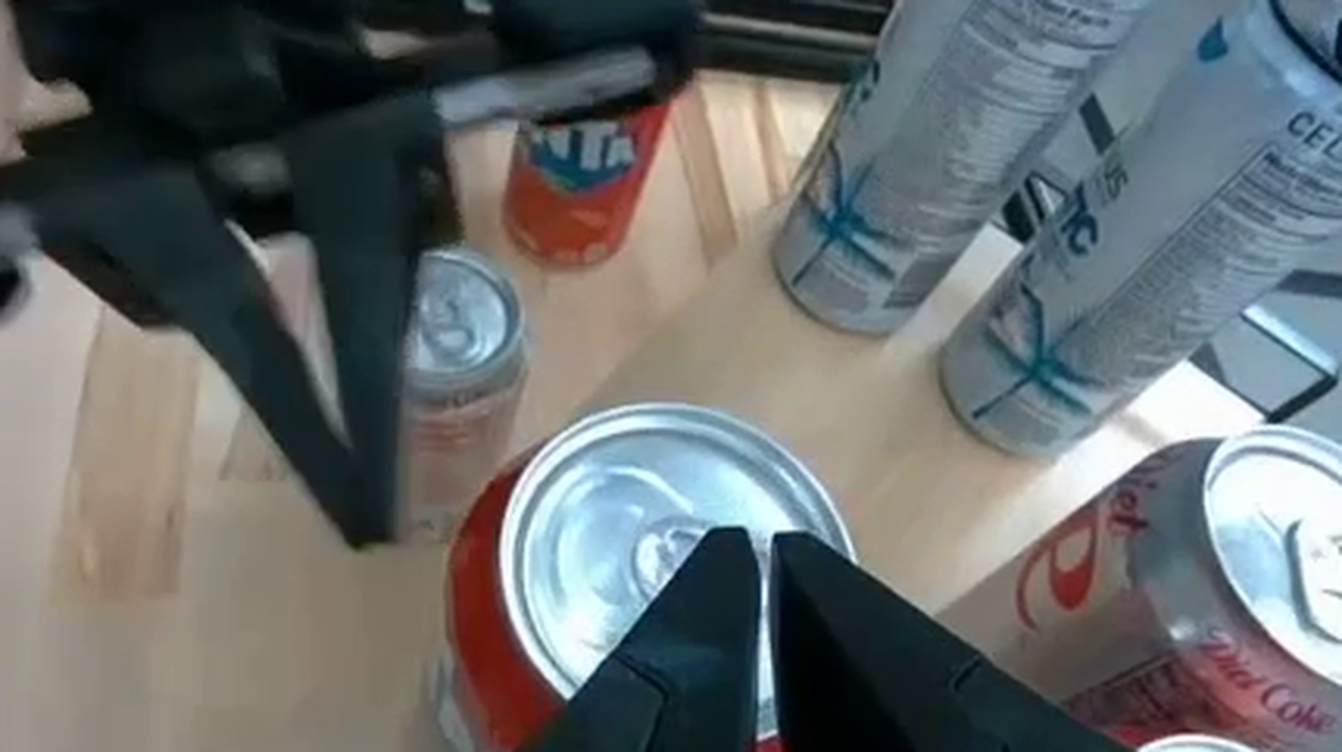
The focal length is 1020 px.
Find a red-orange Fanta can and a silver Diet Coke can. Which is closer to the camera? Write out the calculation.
Red-orange Fanta can: at (578, 173), depth ≈ 45.1 cm
Silver Diet Coke can: at (1231, 606), depth ≈ 17.4 cm
Depths: 17.4 < 45.1
Answer: silver Diet Coke can
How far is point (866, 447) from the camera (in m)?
0.322
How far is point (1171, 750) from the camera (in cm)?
15.3
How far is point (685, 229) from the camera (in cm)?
55.0
